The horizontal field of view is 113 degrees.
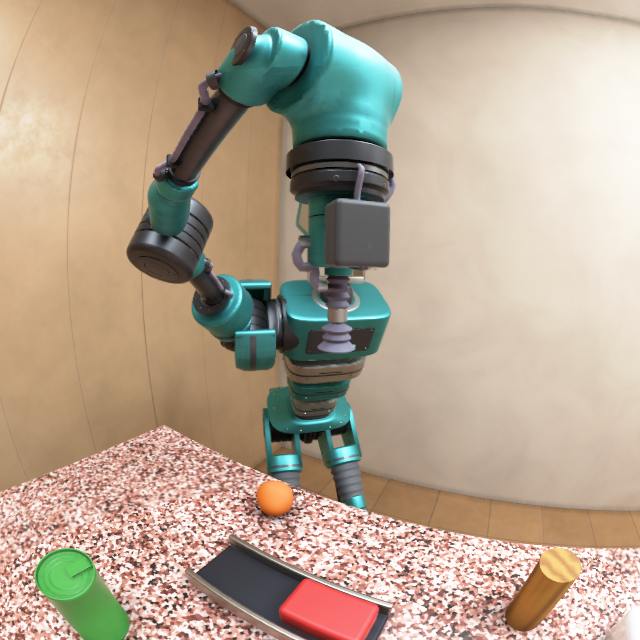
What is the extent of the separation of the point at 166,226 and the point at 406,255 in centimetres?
132.0

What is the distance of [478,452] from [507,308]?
2.420 ft

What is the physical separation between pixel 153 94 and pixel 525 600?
1616mm

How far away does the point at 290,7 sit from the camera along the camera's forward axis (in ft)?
3.913

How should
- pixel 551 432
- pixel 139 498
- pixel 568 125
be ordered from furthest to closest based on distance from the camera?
pixel 551 432 → pixel 568 125 → pixel 139 498

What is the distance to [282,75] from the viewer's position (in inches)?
5.74

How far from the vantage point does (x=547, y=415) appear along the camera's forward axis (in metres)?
1.225

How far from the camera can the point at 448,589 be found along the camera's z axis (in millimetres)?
243

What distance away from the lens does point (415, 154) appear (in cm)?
136.8

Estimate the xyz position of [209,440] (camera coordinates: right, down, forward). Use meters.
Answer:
(-0.542, 0.591, 1.451)

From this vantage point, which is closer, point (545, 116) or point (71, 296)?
point (71, 296)

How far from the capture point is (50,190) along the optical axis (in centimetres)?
70.3

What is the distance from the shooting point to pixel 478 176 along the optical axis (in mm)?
1246

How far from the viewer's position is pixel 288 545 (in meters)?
0.324

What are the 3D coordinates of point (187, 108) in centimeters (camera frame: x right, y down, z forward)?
(-56.8, -90.6, 110.0)

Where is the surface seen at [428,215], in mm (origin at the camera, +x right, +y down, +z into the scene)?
(504, -485, 1393)

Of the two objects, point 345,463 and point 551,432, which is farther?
point 551,432

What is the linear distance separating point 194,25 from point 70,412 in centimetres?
170.8

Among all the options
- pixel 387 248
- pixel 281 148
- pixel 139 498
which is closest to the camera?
pixel 387 248

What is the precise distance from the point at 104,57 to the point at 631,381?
100.91 inches

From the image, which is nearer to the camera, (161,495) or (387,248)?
(387,248)

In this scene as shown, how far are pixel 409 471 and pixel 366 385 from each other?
1.829 feet

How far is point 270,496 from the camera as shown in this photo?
1.197 ft
